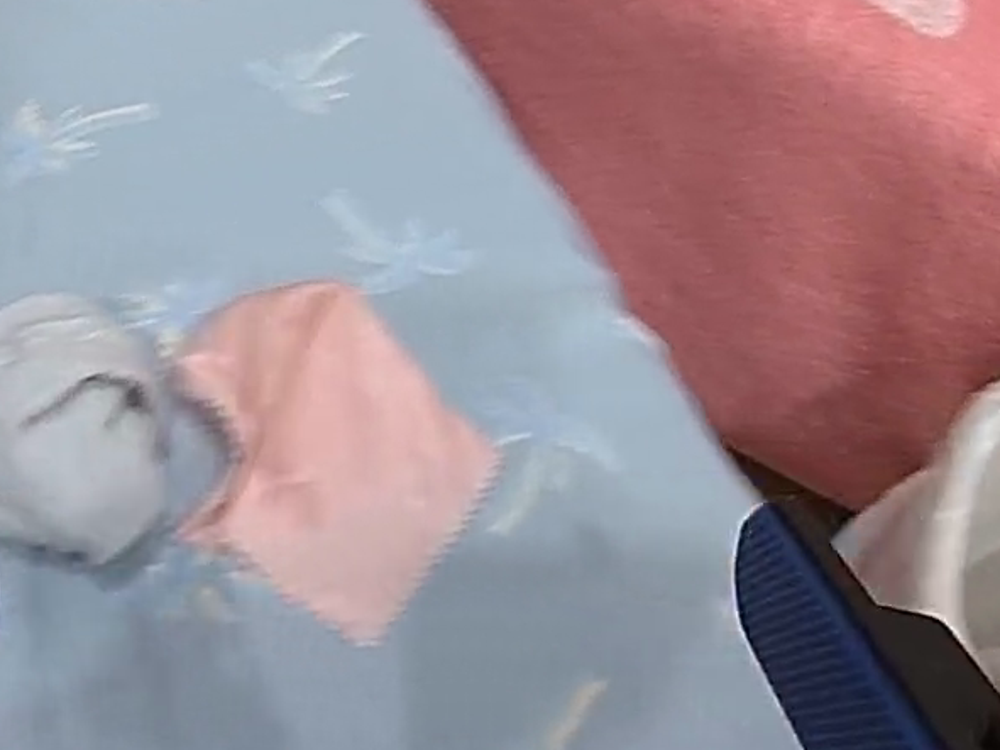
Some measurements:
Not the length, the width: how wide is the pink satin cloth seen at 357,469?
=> 8.6 cm
